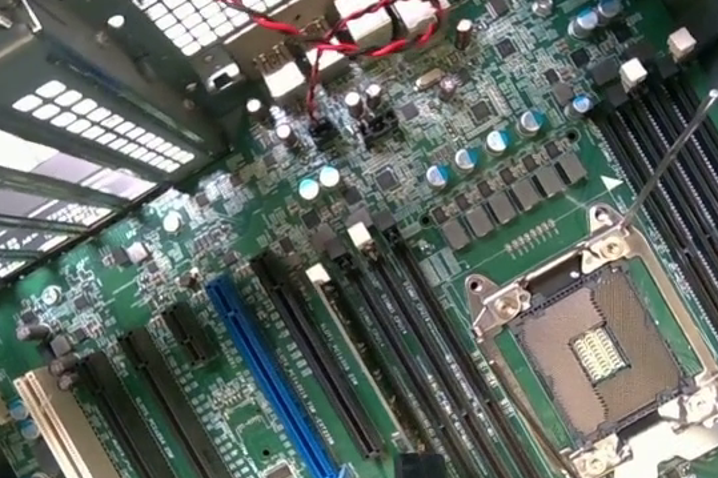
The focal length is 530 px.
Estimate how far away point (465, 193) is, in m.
0.208
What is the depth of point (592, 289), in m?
0.205
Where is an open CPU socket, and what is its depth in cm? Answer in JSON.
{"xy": [601, 361], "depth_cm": 20.7}
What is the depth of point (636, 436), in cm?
20.3
